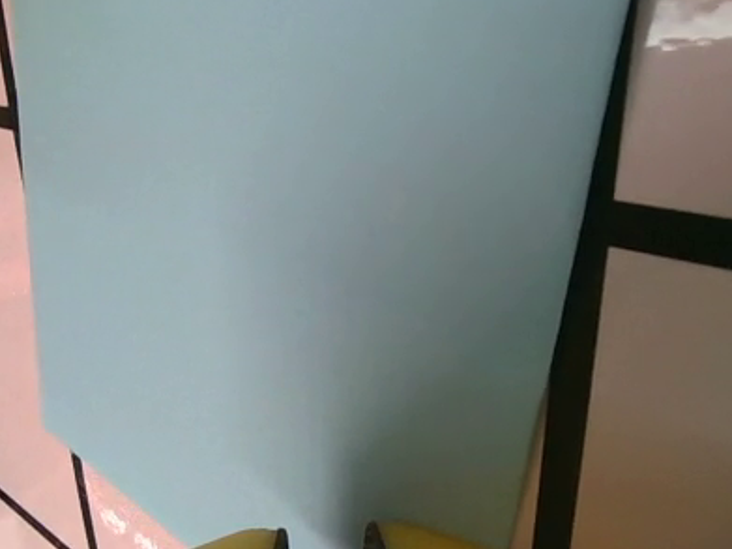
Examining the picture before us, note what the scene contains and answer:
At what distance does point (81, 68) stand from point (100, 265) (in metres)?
0.031

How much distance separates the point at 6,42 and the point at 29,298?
4.9cm

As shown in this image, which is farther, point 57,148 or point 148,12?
point 57,148

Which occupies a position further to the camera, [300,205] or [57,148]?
[57,148]

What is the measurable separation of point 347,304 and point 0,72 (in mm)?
79

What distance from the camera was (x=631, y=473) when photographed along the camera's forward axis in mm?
69

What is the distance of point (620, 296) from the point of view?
0.065 metres

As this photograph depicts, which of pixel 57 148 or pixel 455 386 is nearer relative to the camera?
pixel 455 386

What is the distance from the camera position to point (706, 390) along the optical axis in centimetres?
6.2

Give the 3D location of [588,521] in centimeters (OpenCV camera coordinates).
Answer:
(2.2, 2.4, 7.3)

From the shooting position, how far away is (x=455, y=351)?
0.254 feet

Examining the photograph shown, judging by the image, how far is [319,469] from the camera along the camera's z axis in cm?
9.7

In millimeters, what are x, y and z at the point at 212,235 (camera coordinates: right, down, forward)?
(-20, -5, 98)

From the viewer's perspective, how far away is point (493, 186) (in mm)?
69

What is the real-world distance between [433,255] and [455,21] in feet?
0.074

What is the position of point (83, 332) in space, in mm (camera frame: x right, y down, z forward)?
(-51, 10, 129)

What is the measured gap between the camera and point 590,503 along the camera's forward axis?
72 millimetres

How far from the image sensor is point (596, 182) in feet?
0.206

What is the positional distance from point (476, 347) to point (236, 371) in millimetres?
41

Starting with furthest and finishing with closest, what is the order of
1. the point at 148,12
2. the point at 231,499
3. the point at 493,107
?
the point at 231,499 > the point at 148,12 > the point at 493,107

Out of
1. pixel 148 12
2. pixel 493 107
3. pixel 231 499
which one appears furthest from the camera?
pixel 231 499

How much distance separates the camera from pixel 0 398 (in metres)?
0.165
